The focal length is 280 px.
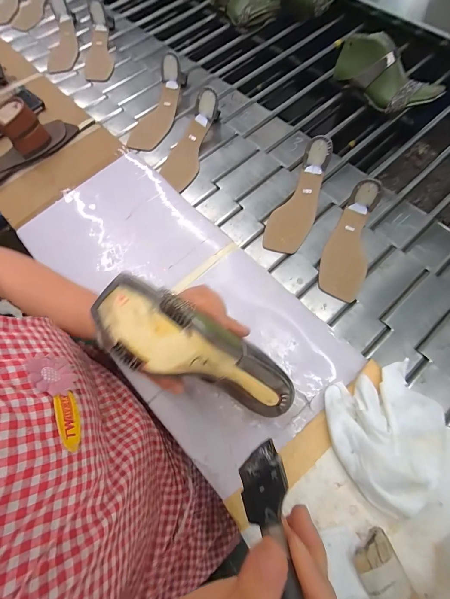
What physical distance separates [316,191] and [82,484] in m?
0.52

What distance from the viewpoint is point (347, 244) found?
47.9 centimetres

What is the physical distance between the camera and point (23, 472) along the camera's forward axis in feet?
0.54

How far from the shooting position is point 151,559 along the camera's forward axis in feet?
1.01

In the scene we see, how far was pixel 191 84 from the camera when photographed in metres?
0.65

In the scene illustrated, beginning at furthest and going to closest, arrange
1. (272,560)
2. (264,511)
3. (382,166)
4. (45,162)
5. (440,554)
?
(382,166) > (45,162) > (440,554) > (264,511) > (272,560)

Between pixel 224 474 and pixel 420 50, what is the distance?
982 mm

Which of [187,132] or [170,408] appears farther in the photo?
[187,132]

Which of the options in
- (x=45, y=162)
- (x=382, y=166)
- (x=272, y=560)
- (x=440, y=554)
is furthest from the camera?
(x=382, y=166)

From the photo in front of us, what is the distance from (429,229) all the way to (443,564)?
1.497 ft

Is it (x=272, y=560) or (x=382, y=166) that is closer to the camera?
(x=272, y=560)

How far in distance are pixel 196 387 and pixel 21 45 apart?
41.17 inches

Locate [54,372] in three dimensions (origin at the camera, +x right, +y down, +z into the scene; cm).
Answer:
(-13.2, 5.6, 21.3)

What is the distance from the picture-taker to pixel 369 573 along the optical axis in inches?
10.94

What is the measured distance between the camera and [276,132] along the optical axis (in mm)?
580

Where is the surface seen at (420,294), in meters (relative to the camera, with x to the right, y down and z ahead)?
(0.314, -0.008, 0.451)

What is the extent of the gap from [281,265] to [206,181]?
0.23 metres

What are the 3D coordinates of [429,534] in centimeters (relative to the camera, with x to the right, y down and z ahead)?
(21.5, 24.7, 30.2)

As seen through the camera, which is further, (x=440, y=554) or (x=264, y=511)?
(x=440, y=554)

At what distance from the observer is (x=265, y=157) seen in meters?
0.56

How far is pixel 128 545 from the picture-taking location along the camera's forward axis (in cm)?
22.3

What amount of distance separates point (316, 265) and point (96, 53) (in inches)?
31.05

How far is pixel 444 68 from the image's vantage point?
640 millimetres
